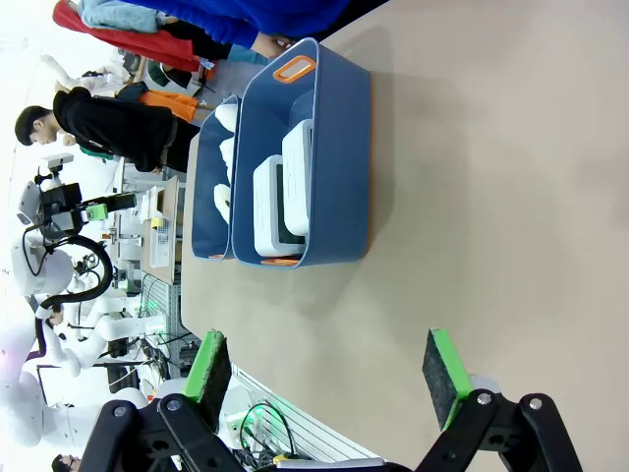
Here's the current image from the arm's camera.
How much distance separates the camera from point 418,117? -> 36.8cm
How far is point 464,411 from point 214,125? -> 70.4cm
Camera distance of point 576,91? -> 22.3cm
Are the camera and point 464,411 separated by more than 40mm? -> yes
